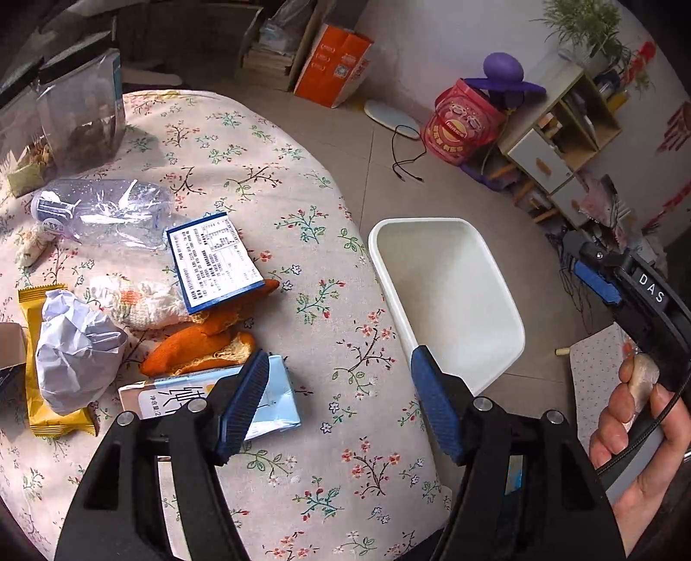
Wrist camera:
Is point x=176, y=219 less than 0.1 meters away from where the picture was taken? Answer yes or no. no
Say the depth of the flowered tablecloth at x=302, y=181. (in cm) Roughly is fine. approx. 28 centimeters
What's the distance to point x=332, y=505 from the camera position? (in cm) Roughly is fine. approx. 16 centimeters
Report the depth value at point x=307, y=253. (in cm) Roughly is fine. approx. 25 centimeters
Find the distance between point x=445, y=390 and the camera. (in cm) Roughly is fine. approx. 8 centimeters
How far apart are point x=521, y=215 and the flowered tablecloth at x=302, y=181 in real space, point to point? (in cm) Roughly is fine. approx. 137 centimeters
